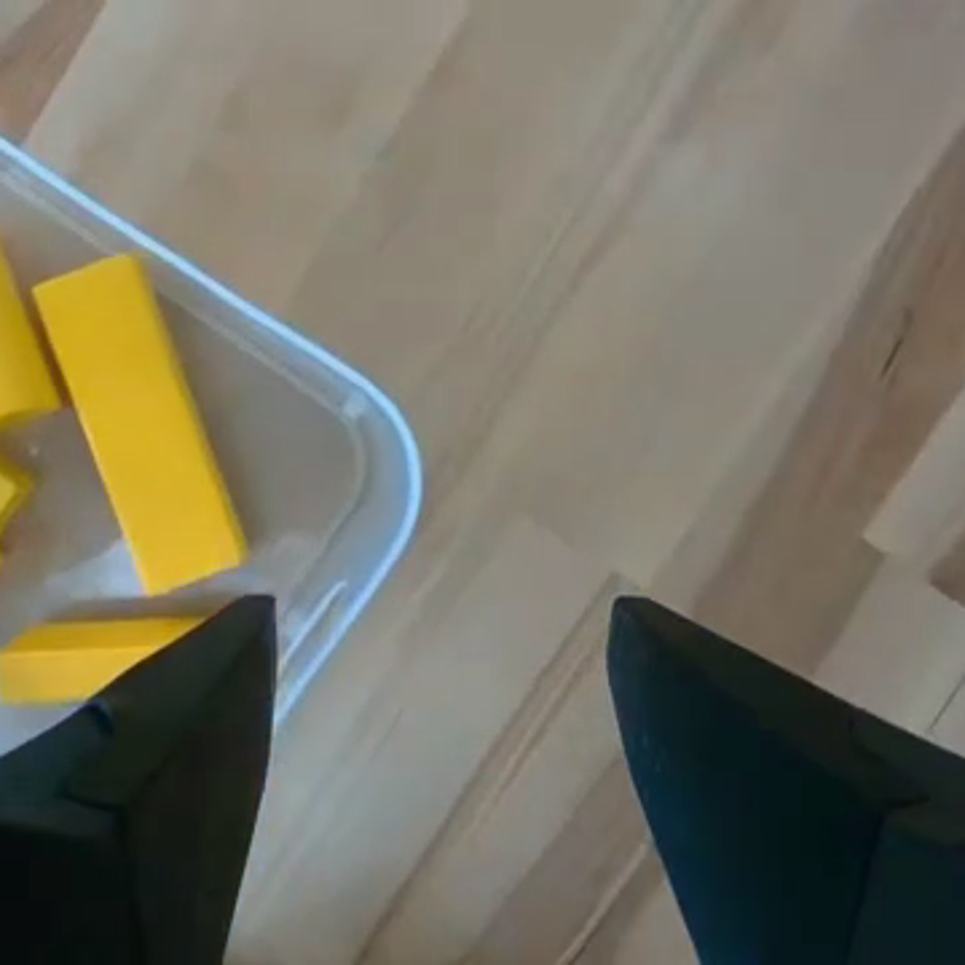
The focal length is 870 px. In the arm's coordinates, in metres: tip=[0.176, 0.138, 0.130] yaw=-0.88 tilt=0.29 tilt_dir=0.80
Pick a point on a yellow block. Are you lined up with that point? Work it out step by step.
Yellow block: pixel (100, 320)
Going straight down, the gripper lands at: (431, 524)
Gap right in the picture ≈ -0.090 m
Gap up in the picture ≈ 0.058 m
Picture right, in the arm's axes = (cos(yaw), sin(yaw)) = (cos(-0.88), sin(-0.88)) = (0.637, -0.771)
Picture up, in the arm's axes = (-sin(yaw), cos(yaw)) = (0.771, 0.637)
Move = gap right * picture right + gap up * picture up = -0.090 * (0.637, -0.771) + 0.058 * (0.771, 0.637) = (-0.013, 0.106) m
Target = tip + move = (0.176, 0.138) + (-0.013, 0.106) = (0.163, 0.244) m
Distance to move = sqrt((-0.013)^2 + 0.106^2) = 0.107 m
Lined up (within 0.02 m)? 0.107 >= 0.02, so no
